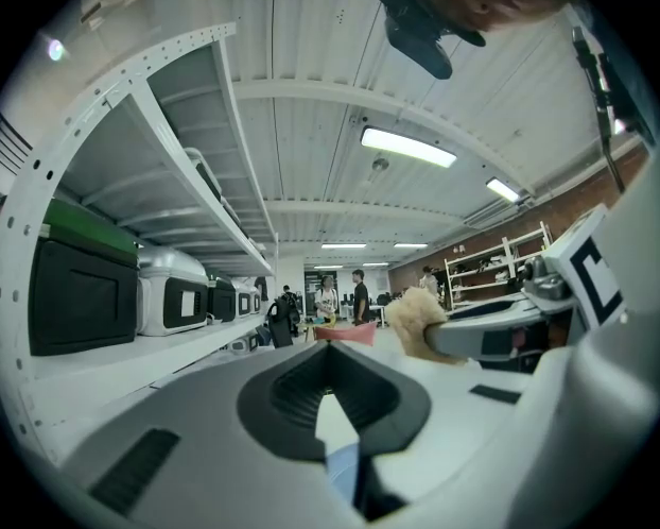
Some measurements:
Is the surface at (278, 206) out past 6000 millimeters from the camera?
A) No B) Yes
A
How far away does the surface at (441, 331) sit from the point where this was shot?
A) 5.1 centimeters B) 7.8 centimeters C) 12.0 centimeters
C
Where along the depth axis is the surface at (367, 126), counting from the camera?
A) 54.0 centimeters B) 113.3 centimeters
B
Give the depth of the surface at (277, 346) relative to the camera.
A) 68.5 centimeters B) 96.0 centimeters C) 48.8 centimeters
B
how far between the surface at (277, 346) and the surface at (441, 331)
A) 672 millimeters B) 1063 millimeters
B
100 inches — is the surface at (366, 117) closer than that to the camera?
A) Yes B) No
A
